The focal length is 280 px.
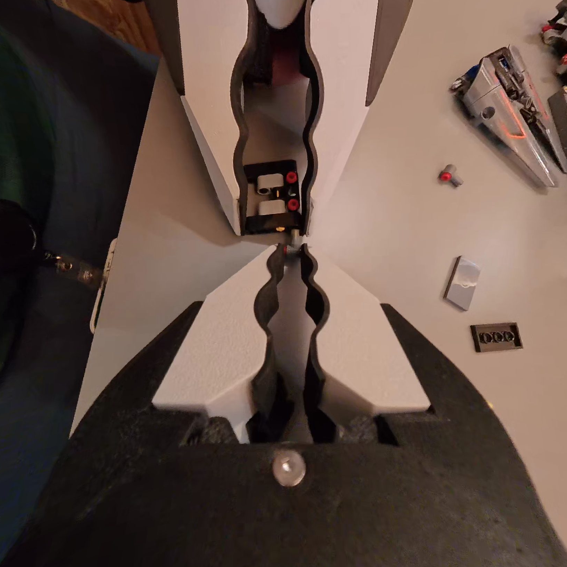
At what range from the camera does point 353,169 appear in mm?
177

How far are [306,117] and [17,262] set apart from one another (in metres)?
0.17

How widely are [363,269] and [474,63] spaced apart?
21.6cm

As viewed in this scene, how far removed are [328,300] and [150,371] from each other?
56 millimetres

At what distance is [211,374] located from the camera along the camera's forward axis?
0.234ft

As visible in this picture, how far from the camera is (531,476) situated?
0.15m

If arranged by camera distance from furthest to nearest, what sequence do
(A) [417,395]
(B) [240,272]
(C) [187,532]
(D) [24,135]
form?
(D) [24,135] > (B) [240,272] > (A) [417,395] > (C) [187,532]

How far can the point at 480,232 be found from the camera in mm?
184

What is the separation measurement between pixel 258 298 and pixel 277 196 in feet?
0.26

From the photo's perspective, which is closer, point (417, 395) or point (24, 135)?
point (417, 395)

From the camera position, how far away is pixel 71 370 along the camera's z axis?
19.2cm

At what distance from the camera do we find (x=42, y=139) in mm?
170

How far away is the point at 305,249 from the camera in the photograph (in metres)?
0.12

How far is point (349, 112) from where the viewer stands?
113mm

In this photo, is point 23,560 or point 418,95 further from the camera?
point 418,95

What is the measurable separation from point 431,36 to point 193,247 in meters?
0.26

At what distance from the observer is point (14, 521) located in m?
0.19

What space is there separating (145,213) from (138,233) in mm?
12

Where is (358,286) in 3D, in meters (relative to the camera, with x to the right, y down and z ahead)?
(0.028, 0.001, 0.101)

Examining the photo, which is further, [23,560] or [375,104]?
[375,104]

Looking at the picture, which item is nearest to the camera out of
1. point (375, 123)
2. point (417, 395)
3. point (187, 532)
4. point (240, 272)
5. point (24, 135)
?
point (187, 532)

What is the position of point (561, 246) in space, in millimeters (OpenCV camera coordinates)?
(202, -27, 194)

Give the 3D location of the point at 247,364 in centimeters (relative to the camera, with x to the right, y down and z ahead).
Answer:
(-0.9, 2.1, 7.4)
